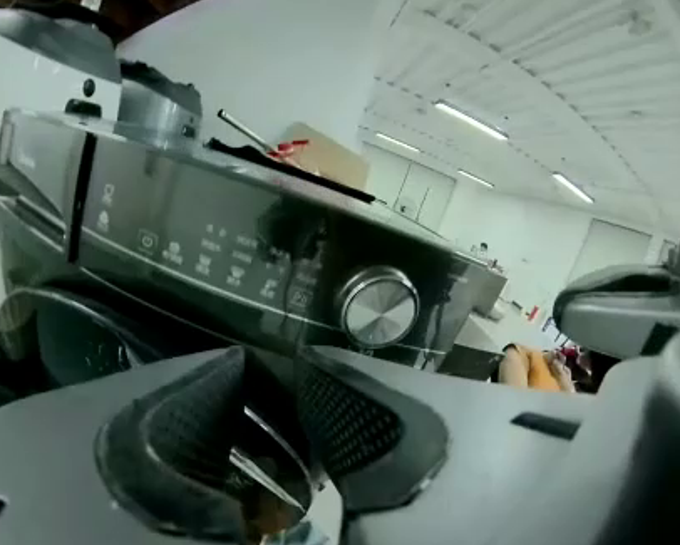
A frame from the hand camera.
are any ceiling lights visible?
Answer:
Yes, several tube lights.
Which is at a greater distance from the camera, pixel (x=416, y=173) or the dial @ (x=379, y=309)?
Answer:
pixel (x=416, y=173)
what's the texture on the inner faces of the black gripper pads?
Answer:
They have a grid of small raised bumps or dimples.
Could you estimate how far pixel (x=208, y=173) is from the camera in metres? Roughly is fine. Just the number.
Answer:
0.16
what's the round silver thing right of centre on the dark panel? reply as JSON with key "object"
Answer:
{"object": "control knob"}
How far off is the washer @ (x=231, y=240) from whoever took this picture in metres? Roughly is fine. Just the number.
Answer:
0.18
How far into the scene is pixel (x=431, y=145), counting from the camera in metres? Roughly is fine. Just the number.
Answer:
5.20
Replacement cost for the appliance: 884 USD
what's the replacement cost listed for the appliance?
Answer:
884 USD
